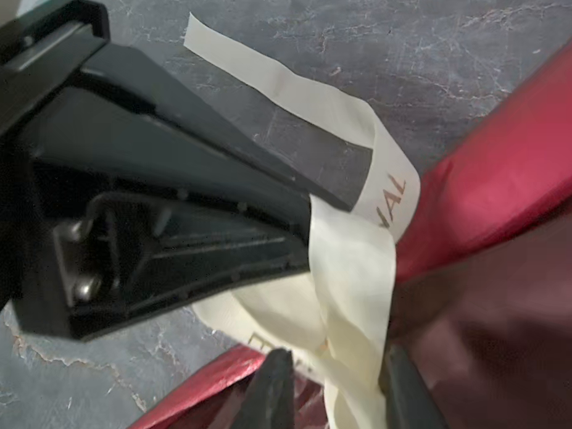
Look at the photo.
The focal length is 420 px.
ok so point <498, 221> and point <181, 389>, which one is further away from the camera in this shot
Tell me briefly. Looking at point <498, 221> and point <181, 389>, the one further back is point <181, 389>.
How far away from the viewer does point <358, 70> sit? Roughly is fine. Tell me briefly. Point <358, 70> lies at roughly 0.26 m from the camera.
Please report the distance between the lens and point <273, 344>. Roughly is fine. Tell me briefly. From the viewpoint of this photo, point <273, 344> is 0.13 m away.
Distance of point <10, 29> relative to point <273, 344>? Roughly is fine. Tell me briefly. Taking depth into account, point <273, 344> and point <10, 29> are 0.11 m apart.
camera to point <346, 337> distance pls
Roughly is fine. Tell me briefly. The distance between the lens and point <346, 337> is 0.12 m.
How far back from the lens is point <10, 29>? Roughly is fine. Tell me briefly. Point <10, 29> lies at roughly 0.11 m from the camera.
Quick one: depth of point <547, 51>? Roughly is fine. Tell me briefly. Relative to the camera, point <547, 51> sits at a depth of 0.20 m.
Roughly how far is point <498, 221> from point <547, 51> in the actual scene? Roughly is fine. Tell me briefly. The real-world distance between point <498, 221> and point <547, 51> is approximately 0.12 m.
